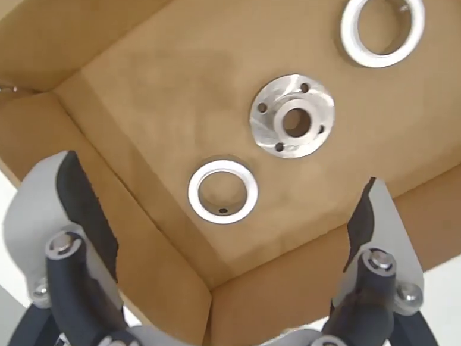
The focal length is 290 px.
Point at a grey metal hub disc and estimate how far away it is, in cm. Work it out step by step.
Location: (292, 116)
Endpoints: (250, 116), (334, 116)
Apparent span = 334 − 250 = 84 px
Physical span ≈ 5.6 cm
Depth = focal length × physical span / apparent span = 290 × 5.6 / 84 = 19.3 cm
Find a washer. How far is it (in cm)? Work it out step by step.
Location: (411, 5)
Endpoints: (341, 22), (424, 22)
Apparent span = 424 − 341 = 83 px
Physical span ≈ 5.0 cm
Depth = focal length × physical span / apparent span = 290 × 5.0 / 83 = 17.5 cm
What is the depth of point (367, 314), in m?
0.070
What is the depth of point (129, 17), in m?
0.167
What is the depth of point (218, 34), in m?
0.181
